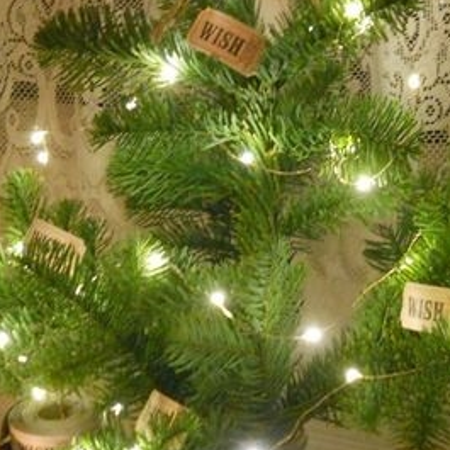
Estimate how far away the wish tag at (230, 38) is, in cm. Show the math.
Edges: (193, 22), (261, 60)
Actual size ≈ 5.2 cm
Apparent size = √((261 − 193)² + (60 − 22)²) = 78 px
Focal length ≈ 1390 px
Distance = focal length × actual size / apparent size = 1390 × 5.2 / 78 = 92.7 cm
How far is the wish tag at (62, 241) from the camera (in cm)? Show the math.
Edges: (30, 227), (86, 251)
Actual size ≈ 4.3 cm
Apparent size = √((86 − 30)² + (251 − 227)²) = 61 px
Distance = focal length × actual size / apparent size = 1390 × 4.3 / 61 = 98.0 cm
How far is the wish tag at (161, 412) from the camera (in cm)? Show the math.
Edges: (169, 397), (146, 437)
Actual size ≈ 3.0 cm
Apparent size = √((169 − 146)² + (437 − 397)²) = 46 px
Distance = focal length × actual size / apparent size = 1390 × 3.0 / 46 = 90.7 cm
